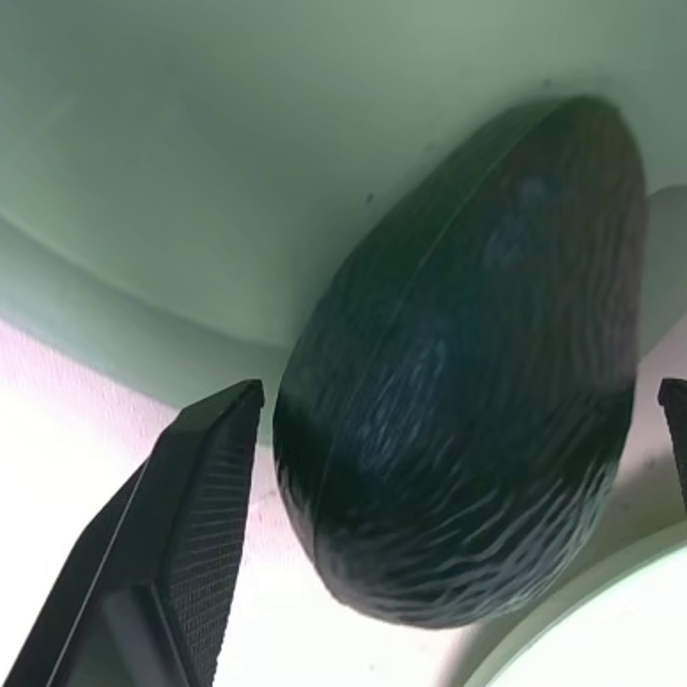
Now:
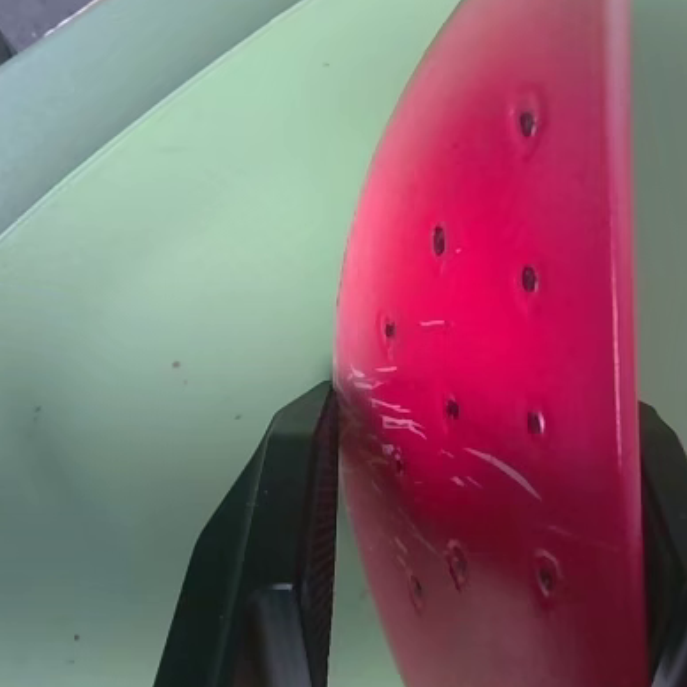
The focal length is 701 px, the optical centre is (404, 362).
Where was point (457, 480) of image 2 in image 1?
out of view
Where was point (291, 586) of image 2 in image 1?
on the gripper
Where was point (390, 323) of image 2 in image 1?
out of view
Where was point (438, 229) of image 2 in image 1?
out of view
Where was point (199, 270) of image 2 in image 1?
out of view
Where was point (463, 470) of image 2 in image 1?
out of view
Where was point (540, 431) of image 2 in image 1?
out of view
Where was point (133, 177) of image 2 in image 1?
out of view
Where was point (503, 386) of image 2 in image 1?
out of view
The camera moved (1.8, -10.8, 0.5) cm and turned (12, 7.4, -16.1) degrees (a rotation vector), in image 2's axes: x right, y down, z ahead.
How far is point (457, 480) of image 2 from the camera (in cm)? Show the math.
Same point in image 1: out of view, so can't triangulate
Depth ≈ 10.2 cm
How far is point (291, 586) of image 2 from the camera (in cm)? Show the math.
Same point in image 1: it moves with the camera, so can't triangulate
Depth ≈ 7.8 cm
